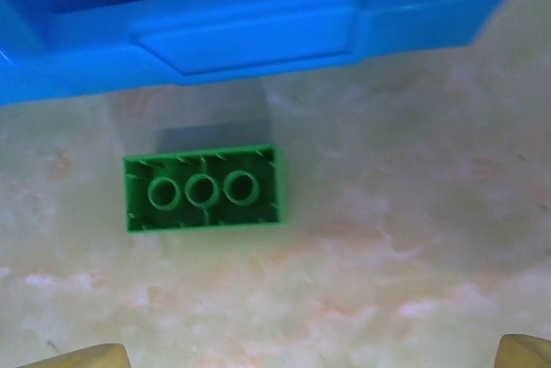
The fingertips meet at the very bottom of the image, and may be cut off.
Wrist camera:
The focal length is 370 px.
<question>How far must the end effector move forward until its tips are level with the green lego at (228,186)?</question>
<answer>Around 67 millimeters</answer>
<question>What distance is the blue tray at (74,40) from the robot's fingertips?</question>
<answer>Around 122 millimeters</answer>
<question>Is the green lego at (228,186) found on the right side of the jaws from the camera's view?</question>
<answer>No</answer>
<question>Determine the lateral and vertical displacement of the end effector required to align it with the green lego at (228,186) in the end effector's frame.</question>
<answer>32 millimeters to the left; 21 millimeters up</answer>
